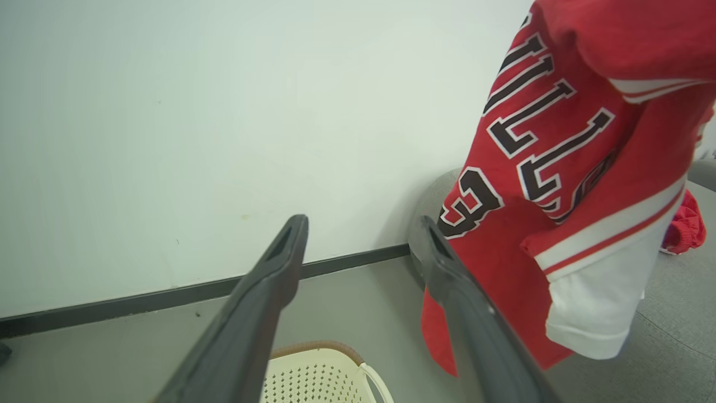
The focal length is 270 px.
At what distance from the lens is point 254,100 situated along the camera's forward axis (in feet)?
1.41

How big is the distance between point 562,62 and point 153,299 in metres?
0.70

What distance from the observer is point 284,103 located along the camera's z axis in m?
0.45

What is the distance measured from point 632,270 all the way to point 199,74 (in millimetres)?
506

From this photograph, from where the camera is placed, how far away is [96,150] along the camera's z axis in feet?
1.21

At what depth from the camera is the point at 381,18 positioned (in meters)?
0.44

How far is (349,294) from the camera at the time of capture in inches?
26.70

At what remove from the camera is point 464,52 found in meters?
0.54

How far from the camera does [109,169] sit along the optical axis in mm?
388

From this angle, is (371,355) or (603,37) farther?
(371,355)

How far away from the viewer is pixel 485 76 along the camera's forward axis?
59.1 cm

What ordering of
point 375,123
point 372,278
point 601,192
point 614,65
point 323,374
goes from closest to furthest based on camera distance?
point 614,65 < point 601,192 < point 323,374 < point 375,123 < point 372,278

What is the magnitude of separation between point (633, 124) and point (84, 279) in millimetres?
727

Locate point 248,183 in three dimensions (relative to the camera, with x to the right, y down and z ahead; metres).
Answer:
(-0.207, -0.057, 0.497)

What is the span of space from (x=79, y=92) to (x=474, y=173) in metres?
0.49

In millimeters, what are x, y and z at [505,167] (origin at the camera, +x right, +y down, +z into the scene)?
(92, -30, 171)

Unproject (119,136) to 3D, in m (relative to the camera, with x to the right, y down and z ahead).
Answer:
(-0.348, -0.111, 0.374)

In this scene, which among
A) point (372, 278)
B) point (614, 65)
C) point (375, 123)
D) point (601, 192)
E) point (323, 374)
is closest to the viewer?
point (614, 65)

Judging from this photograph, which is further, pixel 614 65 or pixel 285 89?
pixel 285 89

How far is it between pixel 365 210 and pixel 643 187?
21.53 inches

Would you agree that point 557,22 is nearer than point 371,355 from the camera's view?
Yes

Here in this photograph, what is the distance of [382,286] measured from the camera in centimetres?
71.7

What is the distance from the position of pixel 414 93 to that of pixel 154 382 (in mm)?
710
